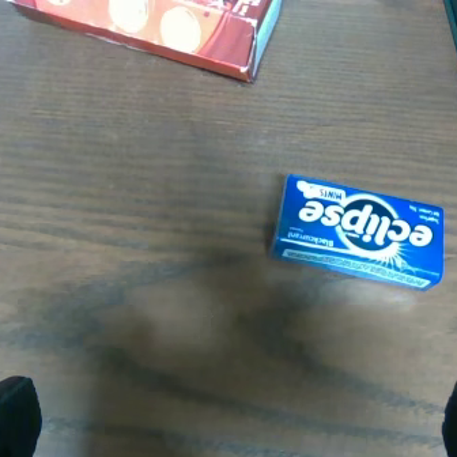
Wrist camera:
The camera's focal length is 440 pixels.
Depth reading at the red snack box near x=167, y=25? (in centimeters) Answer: 22.9 cm
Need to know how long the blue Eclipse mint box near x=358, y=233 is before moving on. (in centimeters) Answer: 7.5 cm
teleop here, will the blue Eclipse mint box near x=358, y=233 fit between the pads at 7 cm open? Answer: yes
